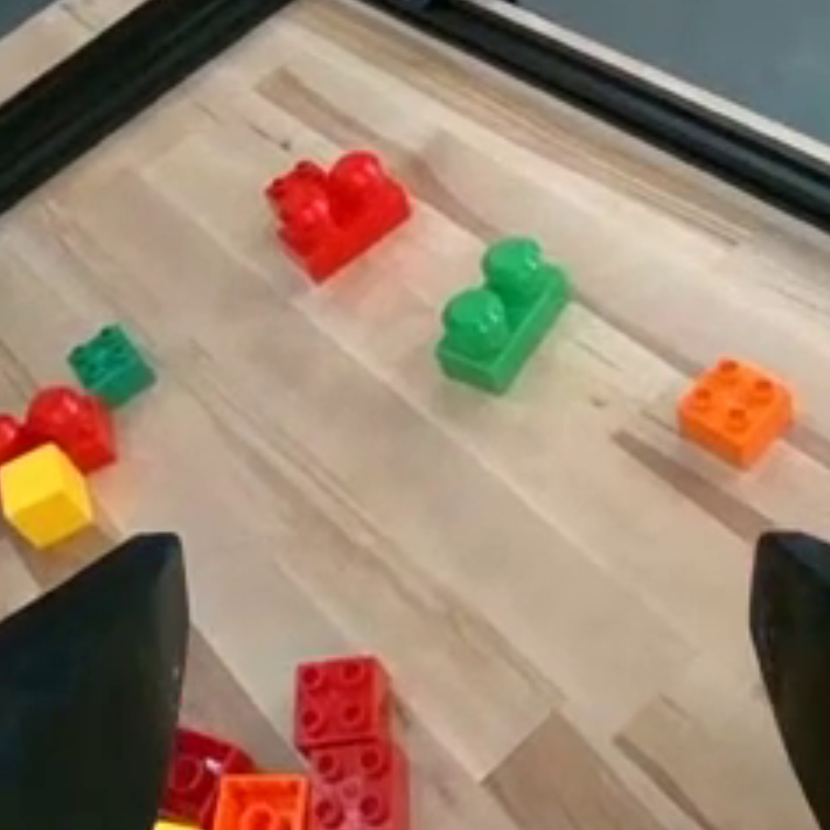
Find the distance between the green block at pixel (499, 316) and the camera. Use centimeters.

49.0

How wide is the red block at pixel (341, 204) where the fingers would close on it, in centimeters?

6.2

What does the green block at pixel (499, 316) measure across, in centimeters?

3.9

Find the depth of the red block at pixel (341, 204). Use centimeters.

57.7

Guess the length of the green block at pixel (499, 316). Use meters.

0.066

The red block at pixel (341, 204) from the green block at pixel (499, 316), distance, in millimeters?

128

